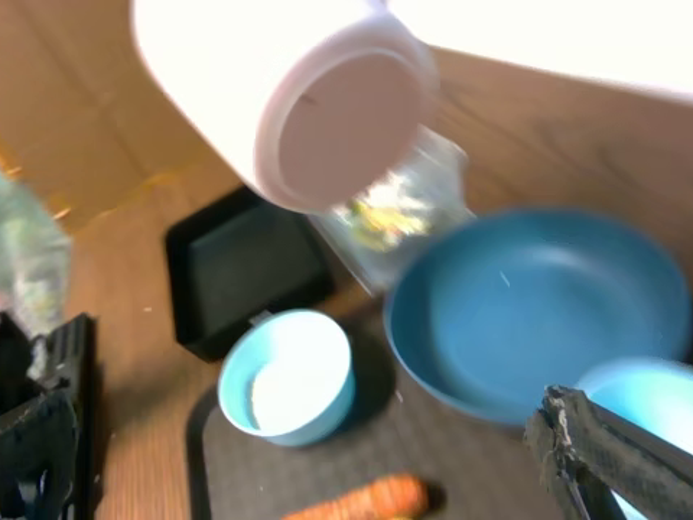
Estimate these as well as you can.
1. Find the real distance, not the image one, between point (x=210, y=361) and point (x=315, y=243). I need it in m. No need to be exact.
0.19 metres.
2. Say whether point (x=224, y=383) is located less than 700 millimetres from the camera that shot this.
Yes.
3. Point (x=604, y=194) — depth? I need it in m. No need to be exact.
0.48 metres.
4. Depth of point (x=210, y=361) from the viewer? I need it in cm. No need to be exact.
49 centimetres.
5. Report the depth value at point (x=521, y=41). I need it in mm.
691 millimetres.
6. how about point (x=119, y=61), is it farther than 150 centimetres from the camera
No.
